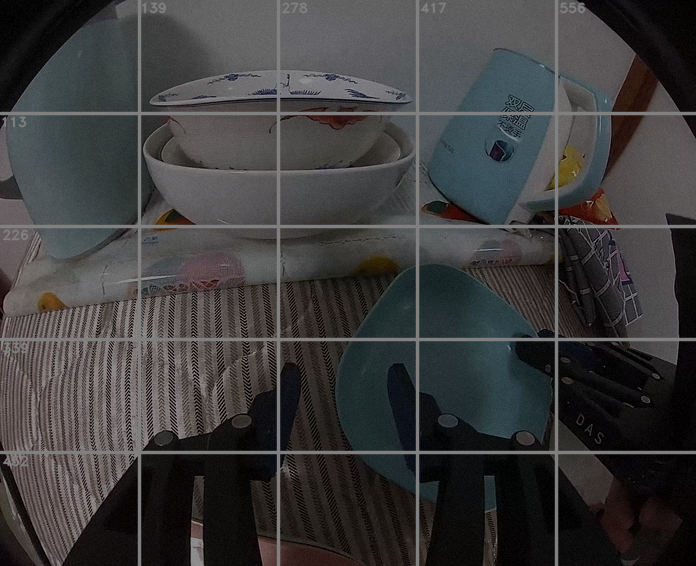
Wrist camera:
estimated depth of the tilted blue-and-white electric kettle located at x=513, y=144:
0.180 m.
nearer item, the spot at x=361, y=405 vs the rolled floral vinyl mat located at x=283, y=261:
The spot at x=361, y=405.
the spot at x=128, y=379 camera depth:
0.115 m.
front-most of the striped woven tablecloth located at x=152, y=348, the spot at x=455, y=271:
The striped woven tablecloth located at x=152, y=348.
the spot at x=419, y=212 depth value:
0.242 m.
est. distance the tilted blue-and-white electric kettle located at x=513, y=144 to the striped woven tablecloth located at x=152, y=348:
0.331 m.
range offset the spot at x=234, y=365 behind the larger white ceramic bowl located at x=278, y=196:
0.024 m.
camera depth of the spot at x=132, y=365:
0.121 m.
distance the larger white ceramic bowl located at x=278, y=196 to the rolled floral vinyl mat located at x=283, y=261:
0.049 m.
